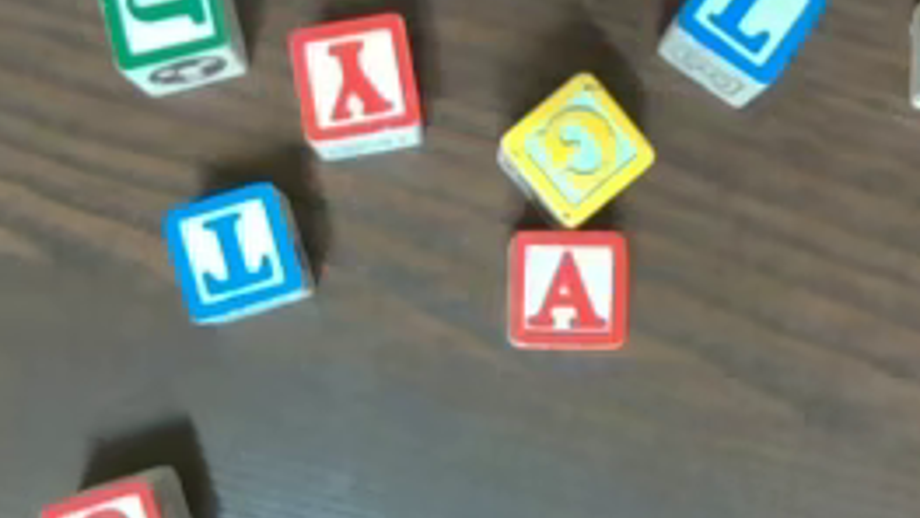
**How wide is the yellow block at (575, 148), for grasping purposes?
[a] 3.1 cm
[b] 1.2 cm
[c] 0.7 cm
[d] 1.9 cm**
a

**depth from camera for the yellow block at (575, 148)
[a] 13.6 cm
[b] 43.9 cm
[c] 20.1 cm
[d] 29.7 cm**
d

